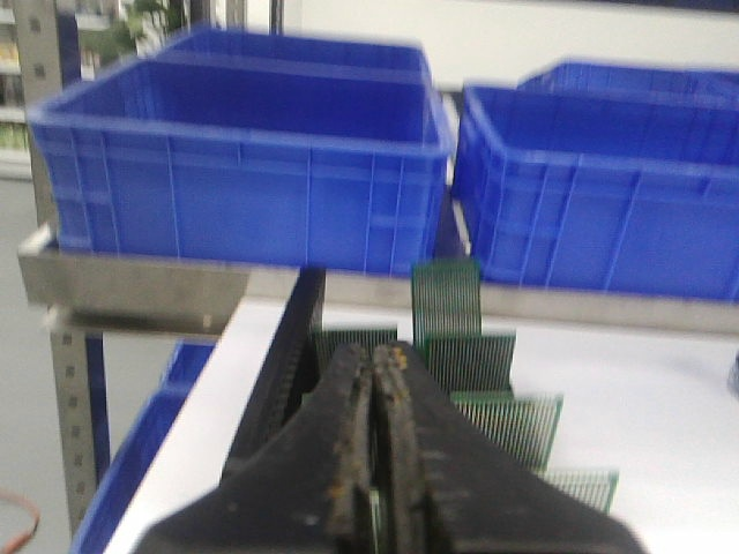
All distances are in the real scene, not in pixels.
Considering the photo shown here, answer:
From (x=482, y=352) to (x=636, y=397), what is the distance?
0.204 meters

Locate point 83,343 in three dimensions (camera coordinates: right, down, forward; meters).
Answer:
(-0.402, 0.129, 0.799)

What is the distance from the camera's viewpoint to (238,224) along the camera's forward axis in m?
0.604

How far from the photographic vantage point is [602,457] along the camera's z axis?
1.385ft

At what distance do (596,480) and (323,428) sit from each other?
20.9 cm

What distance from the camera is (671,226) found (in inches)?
23.43

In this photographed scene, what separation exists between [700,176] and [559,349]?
0.725 feet

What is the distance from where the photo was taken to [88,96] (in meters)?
0.664

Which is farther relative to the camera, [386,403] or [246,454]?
[246,454]

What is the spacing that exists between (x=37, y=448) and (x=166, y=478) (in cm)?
137.8

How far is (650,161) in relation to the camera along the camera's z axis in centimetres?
87.3

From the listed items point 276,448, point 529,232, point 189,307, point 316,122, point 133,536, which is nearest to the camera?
point 276,448

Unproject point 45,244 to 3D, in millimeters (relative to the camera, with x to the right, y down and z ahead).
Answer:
(-359, -8, 630)

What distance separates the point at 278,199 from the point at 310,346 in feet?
0.807

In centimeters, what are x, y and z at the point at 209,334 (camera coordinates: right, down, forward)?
(-18.6, 9.6, 65.8)

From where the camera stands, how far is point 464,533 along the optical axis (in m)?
0.055

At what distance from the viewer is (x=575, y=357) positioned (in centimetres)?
56.4

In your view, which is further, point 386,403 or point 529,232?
point 529,232

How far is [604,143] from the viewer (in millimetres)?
865

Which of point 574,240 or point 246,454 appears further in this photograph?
point 574,240

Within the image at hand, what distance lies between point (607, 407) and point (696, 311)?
0.223 meters

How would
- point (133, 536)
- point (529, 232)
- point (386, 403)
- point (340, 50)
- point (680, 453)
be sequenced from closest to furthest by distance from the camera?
point (386, 403) < point (133, 536) < point (680, 453) < point (529, 232) < point (340, 50)

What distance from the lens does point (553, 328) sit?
622 millimetres
